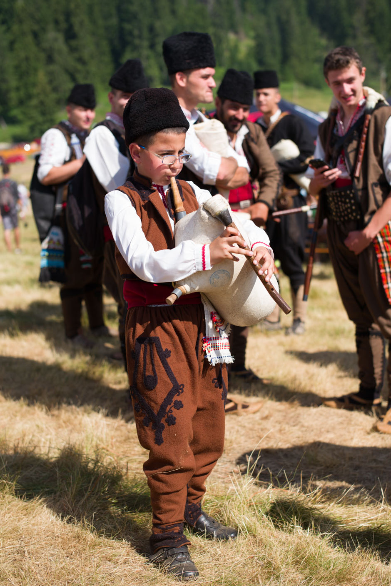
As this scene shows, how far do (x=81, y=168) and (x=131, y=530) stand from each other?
2.34 meters

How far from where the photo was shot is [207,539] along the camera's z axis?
8.61ft

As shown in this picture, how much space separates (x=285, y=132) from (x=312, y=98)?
69.3 metres

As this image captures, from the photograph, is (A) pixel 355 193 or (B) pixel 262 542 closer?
(B) pixel 262 542

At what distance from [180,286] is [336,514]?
1.39 metres

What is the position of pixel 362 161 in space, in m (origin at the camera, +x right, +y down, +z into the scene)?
(1.01, -0.80, 3.73)

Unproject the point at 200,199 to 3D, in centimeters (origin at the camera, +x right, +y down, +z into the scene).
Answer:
(2, -39, 255)

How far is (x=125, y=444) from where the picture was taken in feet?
11.8

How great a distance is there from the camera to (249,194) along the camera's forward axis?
416cm

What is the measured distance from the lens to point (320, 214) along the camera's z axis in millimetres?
4189

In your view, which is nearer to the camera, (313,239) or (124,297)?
(124,297)

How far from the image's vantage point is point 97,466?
122 inches

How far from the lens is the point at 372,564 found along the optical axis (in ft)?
7.97

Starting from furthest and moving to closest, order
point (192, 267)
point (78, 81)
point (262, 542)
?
point (78, 81), point (262, 542), point (192, 267)

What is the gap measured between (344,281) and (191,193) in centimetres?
187

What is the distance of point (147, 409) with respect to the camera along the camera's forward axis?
2.35 meters

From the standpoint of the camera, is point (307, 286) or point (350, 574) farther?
point (307, 286)

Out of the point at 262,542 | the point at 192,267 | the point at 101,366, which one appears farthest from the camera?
the point at 101,366

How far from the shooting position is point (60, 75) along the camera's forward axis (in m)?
75.3

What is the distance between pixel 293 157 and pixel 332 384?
2.16 m

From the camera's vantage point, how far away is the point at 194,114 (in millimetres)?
3590

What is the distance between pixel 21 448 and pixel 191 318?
1561mm

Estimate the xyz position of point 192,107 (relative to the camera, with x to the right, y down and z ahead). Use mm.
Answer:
(-17, -1071, 3539)
